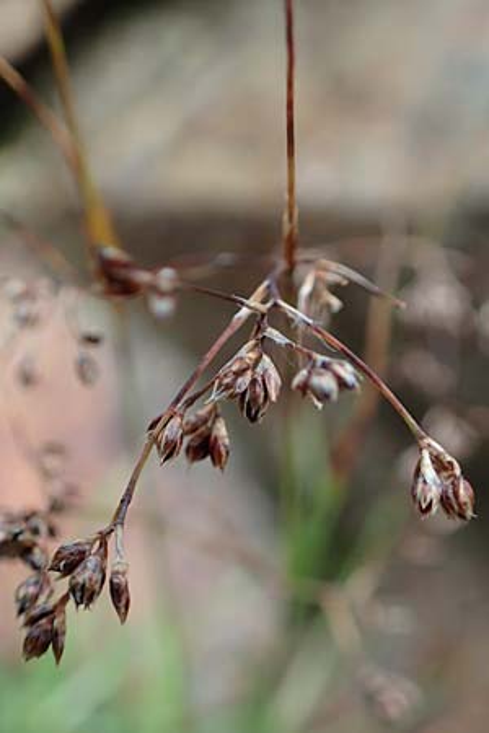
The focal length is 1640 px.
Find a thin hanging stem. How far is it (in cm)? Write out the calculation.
Pixel: (357, 365)
Opposite edges: (277, 300), (426, 435)
Apparent span = sqrt((426 - 277)^2 + (435 - 300)^2) = 201 px
True span ≈ 1.3 cm
Depth = focal length * true span / apparent span = 1640 * 1.3 / 201 = 10.6 cm
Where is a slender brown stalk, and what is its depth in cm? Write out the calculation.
Pixel: (178, 401)
Opposite edges: (106, 531), (266, 280)
Apparent span = sqrt((266 - 106)^2 + (531 - 280)^2) = 298 px
True span ≈ 1.9 cm
Depth = focal length * true span / apparent span = 1640 * 1.9 / 298 = 10.5 cm
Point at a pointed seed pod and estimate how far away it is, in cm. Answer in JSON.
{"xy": [90, 577], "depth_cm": 10.4}
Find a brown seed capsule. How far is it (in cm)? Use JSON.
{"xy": [449, 481], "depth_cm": 10.8}
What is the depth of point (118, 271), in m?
0.142
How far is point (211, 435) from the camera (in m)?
0.108
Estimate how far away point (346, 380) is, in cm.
10.7
